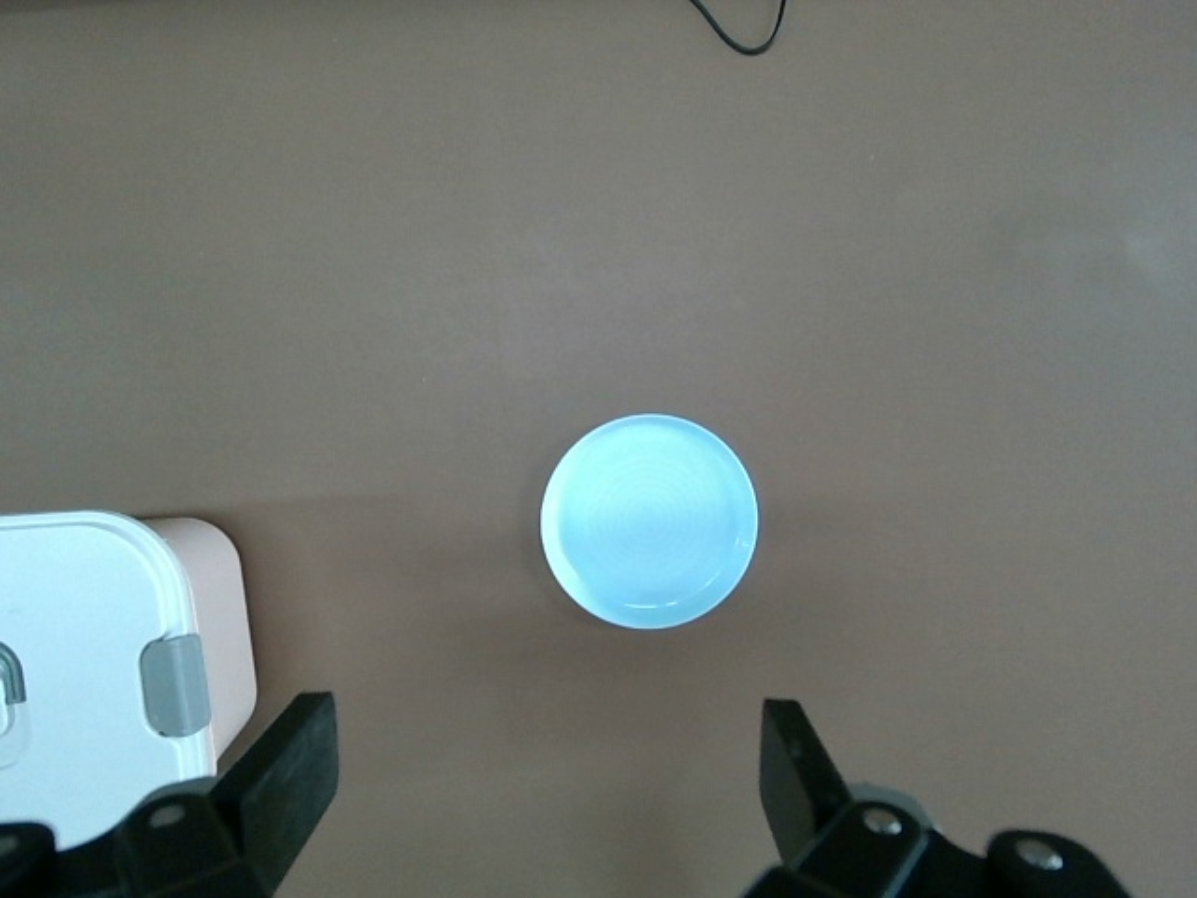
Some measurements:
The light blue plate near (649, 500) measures 18 centimeters across.
